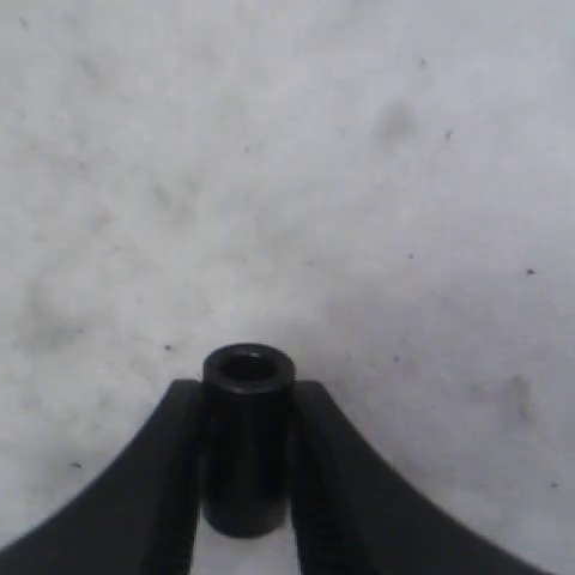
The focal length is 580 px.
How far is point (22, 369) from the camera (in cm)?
18.2
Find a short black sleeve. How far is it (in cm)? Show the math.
Location: (248, 425)
Endpoints: (248, 344), (248, 538)
Size in pixels = 538 - 344 = 194 px
Actual size ≈ 3.7 cm
Depth = focal length × actual size / size in pixels = 580 × 3.7 / 194 = 11.1 cm
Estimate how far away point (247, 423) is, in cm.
10.5
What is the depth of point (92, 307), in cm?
17.9
